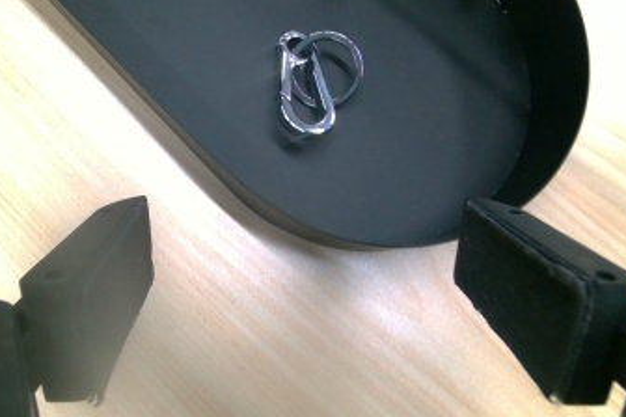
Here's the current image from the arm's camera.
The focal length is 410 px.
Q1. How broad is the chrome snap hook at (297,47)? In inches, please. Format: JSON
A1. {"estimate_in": 1.2}

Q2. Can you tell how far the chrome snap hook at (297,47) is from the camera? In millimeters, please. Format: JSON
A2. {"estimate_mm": 168}

